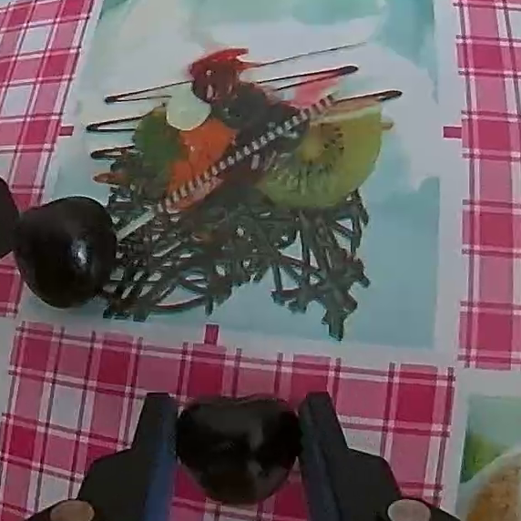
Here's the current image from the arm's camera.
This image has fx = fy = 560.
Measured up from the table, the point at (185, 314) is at 0.0 cm.
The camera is 13.7 cm above the table.
